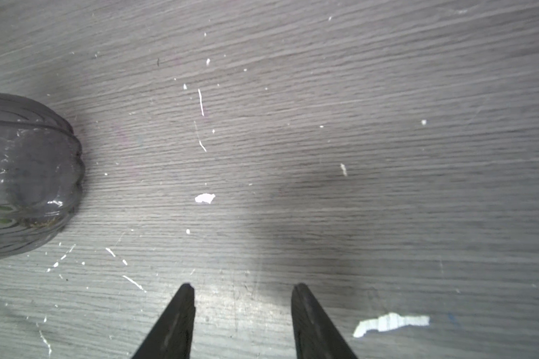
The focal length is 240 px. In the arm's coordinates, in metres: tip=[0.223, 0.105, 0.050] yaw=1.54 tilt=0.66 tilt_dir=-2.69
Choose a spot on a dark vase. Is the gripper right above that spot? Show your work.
Dark vase: at (1, 167)
Going straight down, the gripper lands at: (269, 263)
Offset right in the picture ≈ -0.140 m
Offset up in the picture ≈ 0.050 m
Picture right, in the arm's axes = (cos(yaw), sin(yaw)) = (cos(1.54), sin(1.54)) = (0.031, 1.000)
Picture up, in the arm's axes = (-sin(yaw), cos(yaw)) = (-1.000, 0.031)
Move = offset right * picture right + offset up * picture up = -0.140 * (0.031, 1.000) + 0.050 * (-1.000, 0.031) = (-0.054, -0.138) m
New position = tip + move = (0.223, 0.105) + (-0.054, -0.138) = (0.169, -0.033) m
Distance to move = sqrt((-0.054)^2 + (-0.138)^2) = 0.148 m
Lined up (within 0.02 m)? 0.148 >= 0.02, so no
